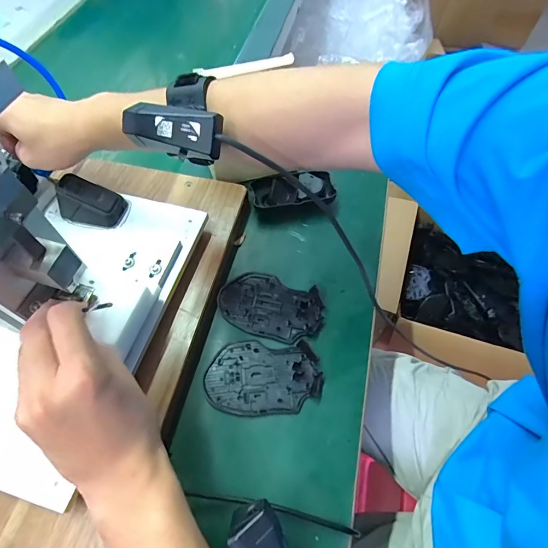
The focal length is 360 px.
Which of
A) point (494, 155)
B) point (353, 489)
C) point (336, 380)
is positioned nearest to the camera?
point (494, 155)

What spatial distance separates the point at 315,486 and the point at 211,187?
356mm

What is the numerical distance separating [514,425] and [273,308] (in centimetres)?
32.6

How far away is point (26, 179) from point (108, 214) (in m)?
0.09

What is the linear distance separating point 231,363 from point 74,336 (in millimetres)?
184

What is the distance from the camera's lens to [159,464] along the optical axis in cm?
24.5

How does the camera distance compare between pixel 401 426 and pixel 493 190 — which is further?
pixel 401 426

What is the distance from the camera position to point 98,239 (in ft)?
1.28

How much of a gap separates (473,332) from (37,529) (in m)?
0.87

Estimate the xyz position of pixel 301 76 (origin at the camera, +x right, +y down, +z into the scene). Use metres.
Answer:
(0.020, -0.145, 0.264)

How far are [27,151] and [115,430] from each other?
285 mm

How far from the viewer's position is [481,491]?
40.3cm

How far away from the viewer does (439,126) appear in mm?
231

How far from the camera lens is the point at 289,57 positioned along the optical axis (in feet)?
1.36

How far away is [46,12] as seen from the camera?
29.18 inches

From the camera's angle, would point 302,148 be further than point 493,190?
Yes

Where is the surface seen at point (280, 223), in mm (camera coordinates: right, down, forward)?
(8, -66, 477)

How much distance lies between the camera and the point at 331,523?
0.31 metres

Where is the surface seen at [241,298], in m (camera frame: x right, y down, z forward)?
(-0.038, 0.029, 0.414)

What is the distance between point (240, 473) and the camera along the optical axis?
335 millimetres

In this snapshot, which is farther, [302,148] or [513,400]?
[513,400]

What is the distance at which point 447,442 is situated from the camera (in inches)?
19.01

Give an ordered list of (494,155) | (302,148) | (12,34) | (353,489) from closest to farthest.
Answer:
(494,155) → (302,148) → (353,489) → (12,34)
